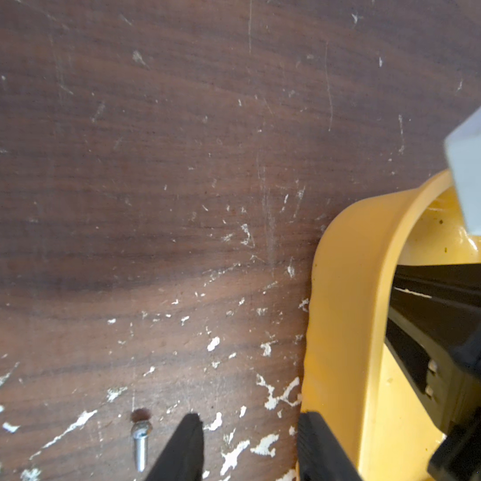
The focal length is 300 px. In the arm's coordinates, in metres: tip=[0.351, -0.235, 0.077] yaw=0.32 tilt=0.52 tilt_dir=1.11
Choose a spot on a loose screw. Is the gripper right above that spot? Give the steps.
Loose screw: pixel (141, 445)
Spot straight below the gripper: (200, 351)
Offset right in the picture ≈ -0.031 m
Offset up in the picture ≈ -0.041 m
Picture right, in the arm's axes = (cos(yaw), sin(yaw)) = (cos(0.32), sin(0.32)) = (0.949, 0.315)
Picture up, in the arm's axes = (-sin(yaw), cos(yaw)) = (-0.315, 0.949)
Move = offset right × picture right + offset up × picture up = -0.031 × (0.949, 0.315) + (-0.041) × (-0.315, 0.949) = (-0.017, -0.049) m
Target = tip + move = (0.351, -0.235) + (-0.017, -0.049) = (0.334, -0.284) m
Length of the move = √((-0.017)² + (-0.049)²) = 0.052 m
Lined up (within 0.02 m)? 0.052 ≥ 0.02, so no
